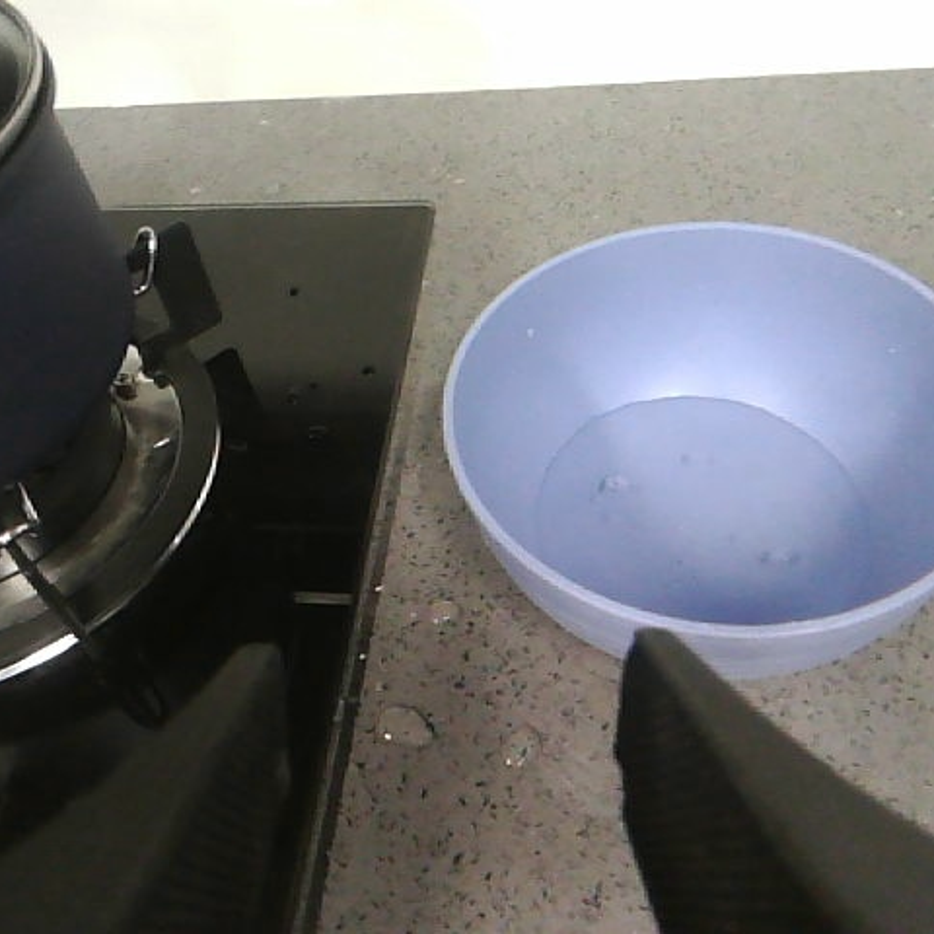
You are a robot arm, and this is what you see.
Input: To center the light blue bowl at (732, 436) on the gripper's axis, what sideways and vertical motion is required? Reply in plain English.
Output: Aligning the claw with the light blue bowl at (732, 436) in the gripper's own frame takes 3.8 inches to the right and 1.6 inches down.
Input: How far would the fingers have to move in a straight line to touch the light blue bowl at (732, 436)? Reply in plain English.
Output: The light blue bowl at (732, 436) is located 9.2 inches from the end effector's fingertips.
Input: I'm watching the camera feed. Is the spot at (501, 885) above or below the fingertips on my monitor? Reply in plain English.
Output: In the picture, the spot at (501, 885) is below the fingertips.
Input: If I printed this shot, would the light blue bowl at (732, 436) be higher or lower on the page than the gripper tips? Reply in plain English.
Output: The light blue bowl at (732, 436) is higher in the shot.
